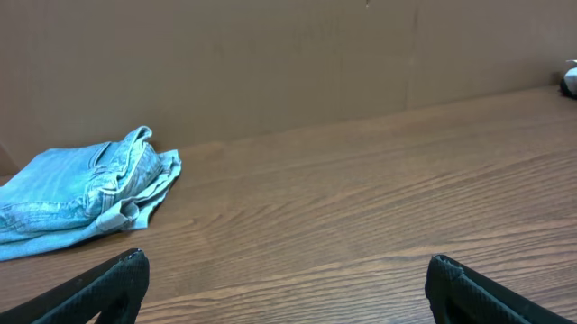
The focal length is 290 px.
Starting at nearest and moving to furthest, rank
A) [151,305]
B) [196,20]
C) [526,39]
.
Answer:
[151,305] < [196,20] < [526,39]

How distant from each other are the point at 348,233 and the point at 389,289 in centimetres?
8.2

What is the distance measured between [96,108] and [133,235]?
29.5 centimetres

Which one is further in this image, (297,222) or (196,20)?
(196,20)

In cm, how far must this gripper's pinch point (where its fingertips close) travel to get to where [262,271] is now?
22.9

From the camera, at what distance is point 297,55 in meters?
0.546

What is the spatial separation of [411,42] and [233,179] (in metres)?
0.433

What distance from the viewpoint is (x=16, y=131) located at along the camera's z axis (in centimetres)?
53.7

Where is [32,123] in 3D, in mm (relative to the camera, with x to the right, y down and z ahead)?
(-474, -72, 535)

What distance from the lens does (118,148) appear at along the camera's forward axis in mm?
506

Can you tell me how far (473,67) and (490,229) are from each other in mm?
445

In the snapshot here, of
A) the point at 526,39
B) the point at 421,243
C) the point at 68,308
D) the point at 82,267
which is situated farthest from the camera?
the point at 526,39

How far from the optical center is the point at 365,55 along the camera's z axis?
568 mm

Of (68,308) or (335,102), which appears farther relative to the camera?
(335,102)

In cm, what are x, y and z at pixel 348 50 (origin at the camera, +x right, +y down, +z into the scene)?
(11.3, -21.4, 55.8)

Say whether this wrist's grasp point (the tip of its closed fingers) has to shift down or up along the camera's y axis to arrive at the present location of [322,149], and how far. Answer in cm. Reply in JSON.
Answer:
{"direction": "up", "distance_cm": 5.7}

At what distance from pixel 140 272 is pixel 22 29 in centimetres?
57.6

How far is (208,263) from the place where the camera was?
32.6cm

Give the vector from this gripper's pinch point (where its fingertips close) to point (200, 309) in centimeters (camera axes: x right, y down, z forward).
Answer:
(-8.3, 10.6, 18.1)

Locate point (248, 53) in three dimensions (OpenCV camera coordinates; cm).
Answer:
(-7.5, -19.9, 53.1)

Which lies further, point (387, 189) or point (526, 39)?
point (526, 39)

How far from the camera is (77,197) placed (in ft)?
1.334

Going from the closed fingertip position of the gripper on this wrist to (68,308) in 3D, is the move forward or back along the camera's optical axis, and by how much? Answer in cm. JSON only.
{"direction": "back", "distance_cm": 3.3}

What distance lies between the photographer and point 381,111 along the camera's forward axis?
0.639 meters

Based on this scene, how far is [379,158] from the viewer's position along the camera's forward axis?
478 millimetres

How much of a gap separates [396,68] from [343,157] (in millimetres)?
241

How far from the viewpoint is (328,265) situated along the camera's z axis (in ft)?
1.000
